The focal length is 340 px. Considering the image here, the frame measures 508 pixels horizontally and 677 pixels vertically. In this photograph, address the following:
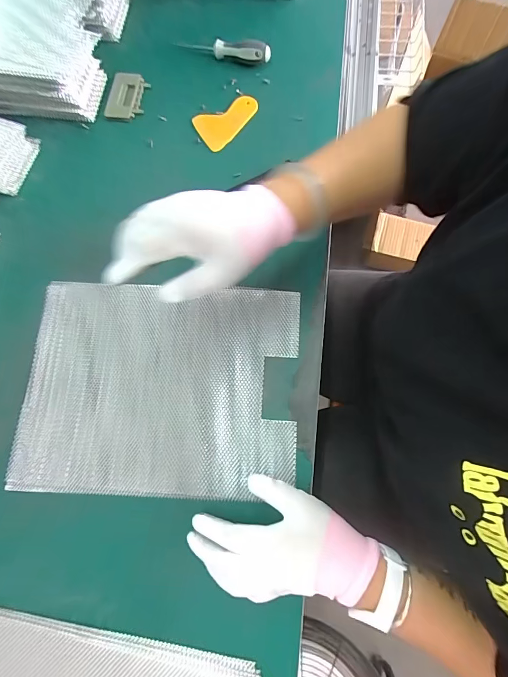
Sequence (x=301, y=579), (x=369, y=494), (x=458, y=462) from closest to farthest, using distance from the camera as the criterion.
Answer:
(x=458, y=462) < (x=301, y=579) < (x=369, y=494)

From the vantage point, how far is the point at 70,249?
0.498m

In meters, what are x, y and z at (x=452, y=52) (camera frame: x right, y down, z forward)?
(0.587, -0.848, 1.005)

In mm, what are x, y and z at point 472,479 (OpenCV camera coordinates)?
(148, 96, 230)

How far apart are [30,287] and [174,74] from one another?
396 millimetres

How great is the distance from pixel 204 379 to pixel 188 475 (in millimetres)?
111

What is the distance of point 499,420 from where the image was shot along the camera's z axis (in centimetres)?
22.0

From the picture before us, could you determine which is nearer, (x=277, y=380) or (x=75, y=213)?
(x=277, y=380)

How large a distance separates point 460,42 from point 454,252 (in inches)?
45.54

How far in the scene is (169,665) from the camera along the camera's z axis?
33.6 cm

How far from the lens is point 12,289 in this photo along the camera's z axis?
1.535 feet

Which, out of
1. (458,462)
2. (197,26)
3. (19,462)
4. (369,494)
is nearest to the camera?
(458,462)

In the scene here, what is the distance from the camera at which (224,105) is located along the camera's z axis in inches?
20.64

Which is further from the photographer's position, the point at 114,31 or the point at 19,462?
the point at 114,31

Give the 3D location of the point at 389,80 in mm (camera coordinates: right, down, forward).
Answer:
(310, -591, 775)

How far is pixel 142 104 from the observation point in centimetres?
52.2

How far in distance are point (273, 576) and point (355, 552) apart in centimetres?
8.0

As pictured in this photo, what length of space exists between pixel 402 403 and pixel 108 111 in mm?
569

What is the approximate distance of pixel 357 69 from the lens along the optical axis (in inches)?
31.75

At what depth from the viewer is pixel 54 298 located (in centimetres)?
43.5

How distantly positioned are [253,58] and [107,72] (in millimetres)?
228

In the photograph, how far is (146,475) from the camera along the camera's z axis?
0.382 metres
